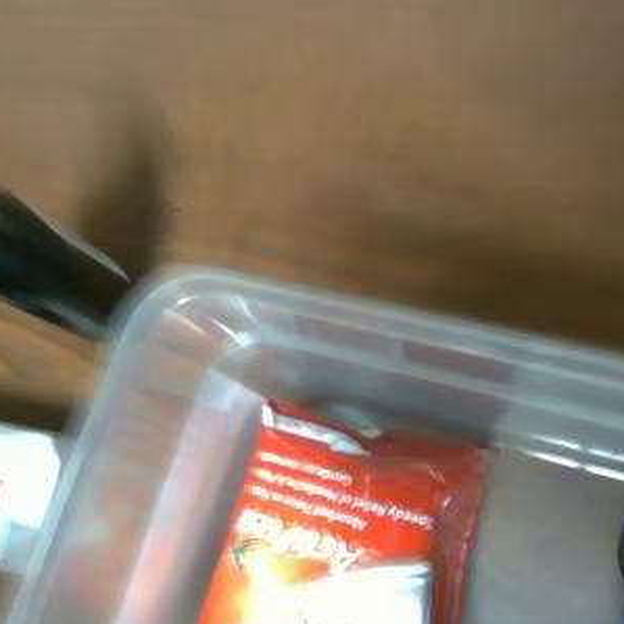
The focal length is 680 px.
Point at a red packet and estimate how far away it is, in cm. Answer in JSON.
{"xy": [291, 579], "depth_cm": 18.4}
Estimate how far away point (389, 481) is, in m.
0.19
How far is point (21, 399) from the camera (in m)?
0.29
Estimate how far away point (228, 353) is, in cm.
18.5
